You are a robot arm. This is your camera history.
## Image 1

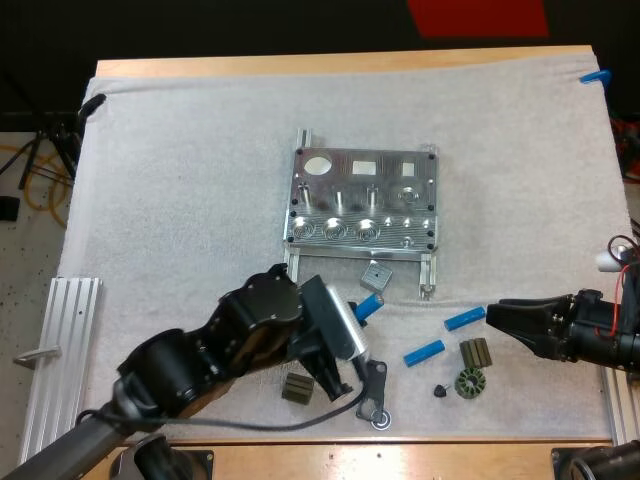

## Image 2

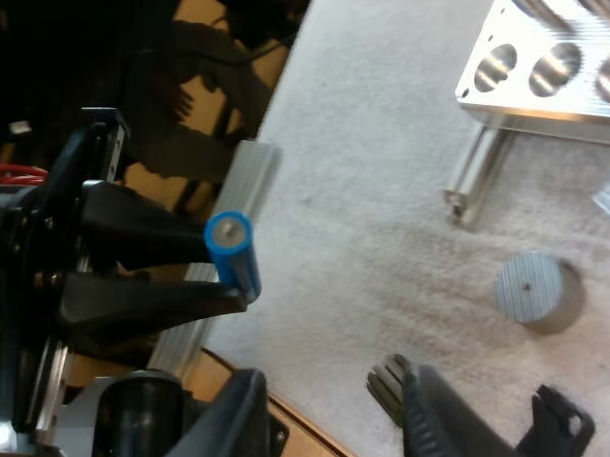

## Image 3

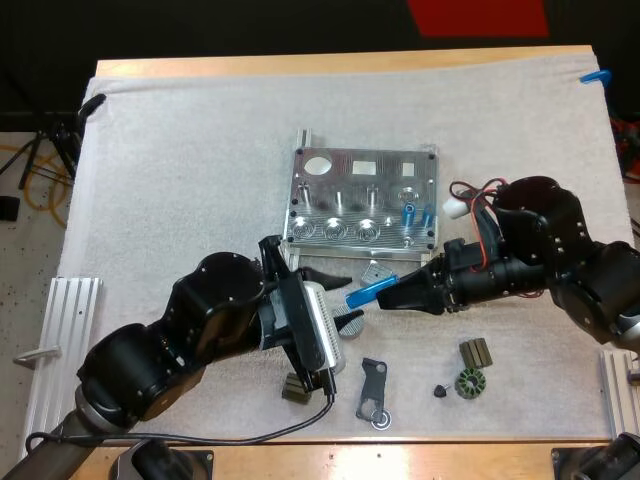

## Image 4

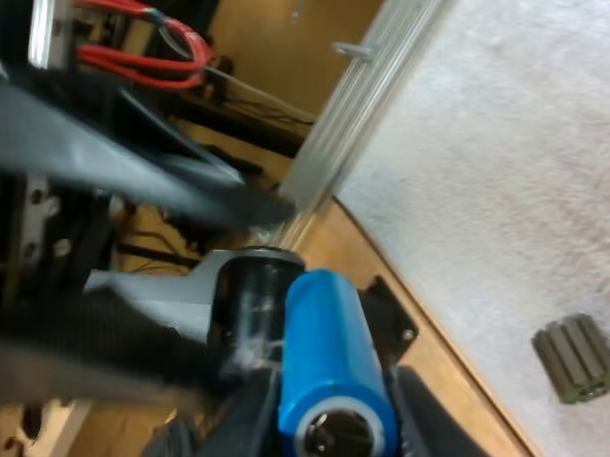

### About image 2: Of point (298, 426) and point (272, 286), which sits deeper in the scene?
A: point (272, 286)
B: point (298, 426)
A: point (272, 286)

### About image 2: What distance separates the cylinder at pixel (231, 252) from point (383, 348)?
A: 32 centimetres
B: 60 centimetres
A: 32 centimetres

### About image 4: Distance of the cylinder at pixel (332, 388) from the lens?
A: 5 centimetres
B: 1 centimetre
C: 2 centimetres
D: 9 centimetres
D: 9 centimetres

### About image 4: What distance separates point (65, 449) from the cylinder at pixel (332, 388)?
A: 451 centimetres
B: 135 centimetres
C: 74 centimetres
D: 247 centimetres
B: 135 centimetres

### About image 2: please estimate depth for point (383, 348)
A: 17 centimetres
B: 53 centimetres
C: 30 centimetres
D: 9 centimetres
B: 53 centimetres

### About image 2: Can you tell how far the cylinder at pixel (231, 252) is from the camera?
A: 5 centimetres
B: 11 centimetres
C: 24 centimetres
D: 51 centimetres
C: 24 centimetres

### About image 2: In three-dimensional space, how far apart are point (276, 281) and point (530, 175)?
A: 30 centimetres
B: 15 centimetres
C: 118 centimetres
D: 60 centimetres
A: 30 centimetres

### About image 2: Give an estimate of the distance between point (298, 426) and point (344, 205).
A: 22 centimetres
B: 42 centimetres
A: 22 centimetres

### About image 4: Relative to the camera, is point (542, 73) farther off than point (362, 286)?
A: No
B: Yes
A: No

